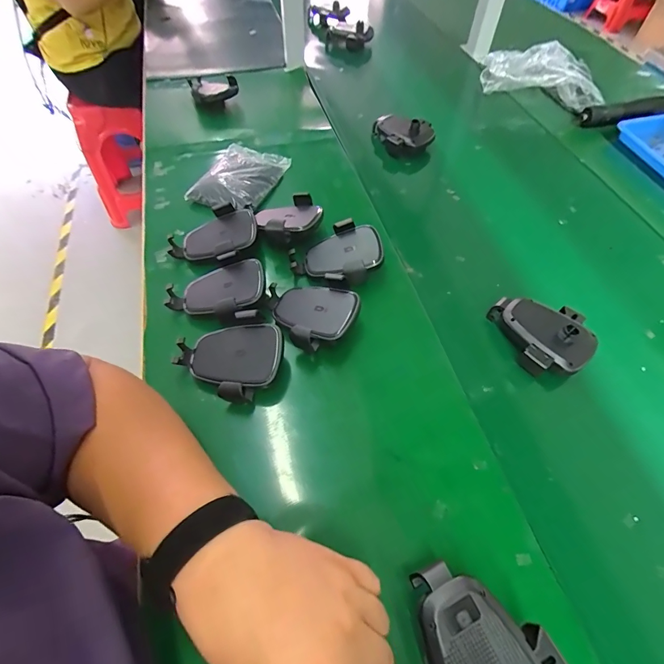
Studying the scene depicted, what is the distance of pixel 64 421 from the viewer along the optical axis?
0.841 ft

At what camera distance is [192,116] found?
85.4cm

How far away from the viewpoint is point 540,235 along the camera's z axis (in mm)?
552

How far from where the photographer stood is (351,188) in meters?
0.607

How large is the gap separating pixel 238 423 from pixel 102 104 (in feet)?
4.014

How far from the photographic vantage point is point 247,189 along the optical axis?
0.565 meters

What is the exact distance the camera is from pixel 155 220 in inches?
21.47

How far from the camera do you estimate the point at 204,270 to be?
483 mm

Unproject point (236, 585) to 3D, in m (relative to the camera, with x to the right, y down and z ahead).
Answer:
(-0.055, 0.146, 0.214)

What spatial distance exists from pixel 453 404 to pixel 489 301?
0.179 meters

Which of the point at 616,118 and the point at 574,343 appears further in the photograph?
the point at 616,118

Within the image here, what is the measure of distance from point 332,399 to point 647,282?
0.462 metres

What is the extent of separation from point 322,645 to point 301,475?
6.19 inches

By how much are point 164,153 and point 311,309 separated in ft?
1.438

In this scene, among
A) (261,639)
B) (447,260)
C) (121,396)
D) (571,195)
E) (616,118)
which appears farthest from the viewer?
(616,118)

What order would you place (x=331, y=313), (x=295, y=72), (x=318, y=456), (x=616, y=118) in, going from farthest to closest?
(x=295, y=72) → (x=616, y=118) → (x=331, y=313) → (x=318, y=456)

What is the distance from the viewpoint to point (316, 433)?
1.218ft

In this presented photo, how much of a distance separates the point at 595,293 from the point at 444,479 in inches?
13.50

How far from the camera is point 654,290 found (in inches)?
19.56

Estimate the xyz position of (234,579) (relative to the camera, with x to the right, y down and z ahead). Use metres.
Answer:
(-0.057, 0.144, 0.216)

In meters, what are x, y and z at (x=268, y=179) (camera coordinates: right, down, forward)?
(-0.102, -0.244, 0.593)

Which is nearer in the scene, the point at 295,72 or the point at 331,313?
the point at 331,313

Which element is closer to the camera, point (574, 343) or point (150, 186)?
point (574, 343)
